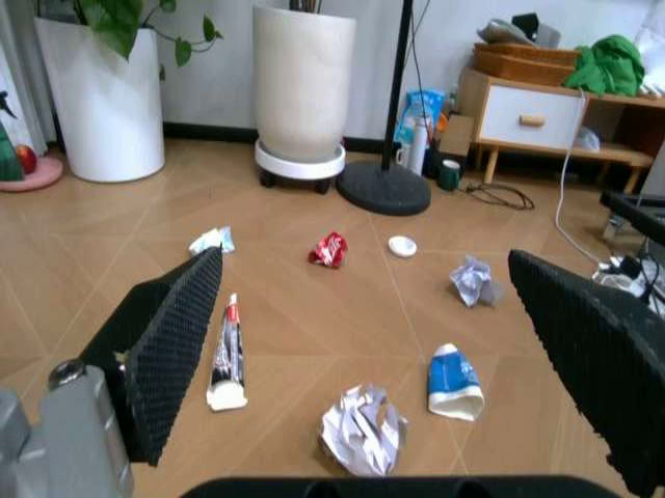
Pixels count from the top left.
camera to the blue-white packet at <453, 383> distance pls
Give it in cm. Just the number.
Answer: 68.5
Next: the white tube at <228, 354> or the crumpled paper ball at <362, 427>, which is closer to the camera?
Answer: crumpled paper ball
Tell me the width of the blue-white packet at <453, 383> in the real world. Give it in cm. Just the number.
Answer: 10.4
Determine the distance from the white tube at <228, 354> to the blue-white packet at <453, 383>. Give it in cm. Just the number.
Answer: 46.5
